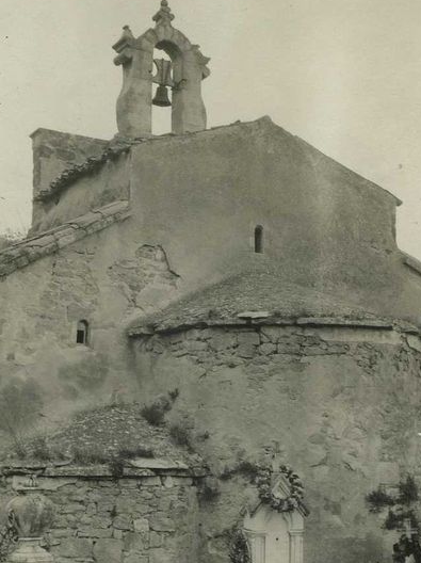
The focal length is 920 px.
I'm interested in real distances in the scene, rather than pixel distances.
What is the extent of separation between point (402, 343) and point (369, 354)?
66cm

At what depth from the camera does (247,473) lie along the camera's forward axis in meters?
11.9

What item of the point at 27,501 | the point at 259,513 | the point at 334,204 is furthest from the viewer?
the point at 334,204

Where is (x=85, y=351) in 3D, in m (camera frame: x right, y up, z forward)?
(-1.77, -0.99, 13.16)

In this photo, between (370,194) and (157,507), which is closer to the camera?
(157,507)

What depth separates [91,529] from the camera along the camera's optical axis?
1126 cm

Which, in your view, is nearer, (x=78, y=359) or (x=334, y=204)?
(x=78, y=359)

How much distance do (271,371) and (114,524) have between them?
111 inches

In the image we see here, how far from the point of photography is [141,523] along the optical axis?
37.7 feet

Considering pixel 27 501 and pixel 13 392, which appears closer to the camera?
pixel 27 501

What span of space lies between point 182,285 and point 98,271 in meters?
1.40

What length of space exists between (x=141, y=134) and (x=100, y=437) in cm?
568

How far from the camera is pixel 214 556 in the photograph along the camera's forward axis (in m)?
11.9

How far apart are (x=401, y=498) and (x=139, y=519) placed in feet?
11.5

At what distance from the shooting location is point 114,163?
48.2 feet

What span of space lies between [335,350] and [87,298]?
11.8 feet

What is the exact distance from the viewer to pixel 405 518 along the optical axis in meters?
12.1

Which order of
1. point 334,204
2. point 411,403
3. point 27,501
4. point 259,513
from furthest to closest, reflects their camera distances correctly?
point 334,204
point 411,403
point 259,513
point 27,501

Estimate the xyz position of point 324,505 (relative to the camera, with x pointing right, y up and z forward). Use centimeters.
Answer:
(147, -290, 1183)

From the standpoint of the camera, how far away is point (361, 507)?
39.1ft

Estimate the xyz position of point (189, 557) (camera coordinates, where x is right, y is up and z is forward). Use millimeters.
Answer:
(-277, -3575, 11901)

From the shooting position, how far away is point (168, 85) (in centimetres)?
1622

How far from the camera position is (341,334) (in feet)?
40.6
